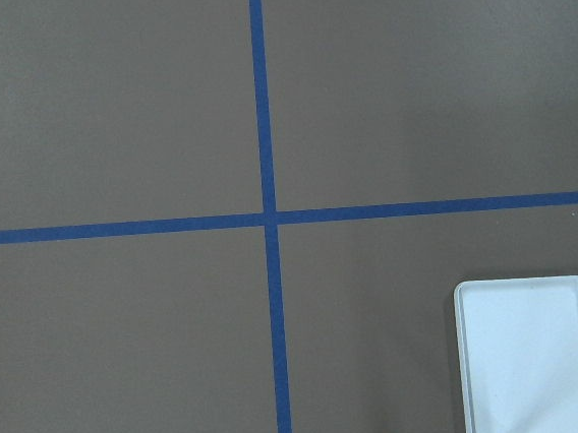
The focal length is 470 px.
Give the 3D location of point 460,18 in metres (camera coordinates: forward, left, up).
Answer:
(0.398, -0.146, 0.169)

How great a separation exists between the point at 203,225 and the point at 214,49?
0.145 meters

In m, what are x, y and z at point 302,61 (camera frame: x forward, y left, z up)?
(0.387, -0.011, 0.127)

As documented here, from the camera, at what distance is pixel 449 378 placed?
1.152 ft

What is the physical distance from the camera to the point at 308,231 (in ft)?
1.199

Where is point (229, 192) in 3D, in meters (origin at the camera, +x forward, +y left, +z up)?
(0.368, 0.046, 0.019)

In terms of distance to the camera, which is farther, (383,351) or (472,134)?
(472,134)

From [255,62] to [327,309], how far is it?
0.206 metres

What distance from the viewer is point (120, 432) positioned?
1.113ft

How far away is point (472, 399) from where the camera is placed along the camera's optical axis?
347 mm

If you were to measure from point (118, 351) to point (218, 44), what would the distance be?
25.1 centimetres

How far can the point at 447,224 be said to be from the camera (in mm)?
369

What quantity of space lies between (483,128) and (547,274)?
0.416 ft

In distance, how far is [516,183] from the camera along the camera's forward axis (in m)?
0.376

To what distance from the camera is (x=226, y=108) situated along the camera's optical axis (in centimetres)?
37.9

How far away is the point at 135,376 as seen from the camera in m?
0.345

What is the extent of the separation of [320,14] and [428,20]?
0.304ft

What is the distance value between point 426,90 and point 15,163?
329mm

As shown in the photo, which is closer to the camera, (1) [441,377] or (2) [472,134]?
(1) [441,377]

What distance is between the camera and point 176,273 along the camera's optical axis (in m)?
0.358

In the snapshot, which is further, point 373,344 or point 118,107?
point 118,107
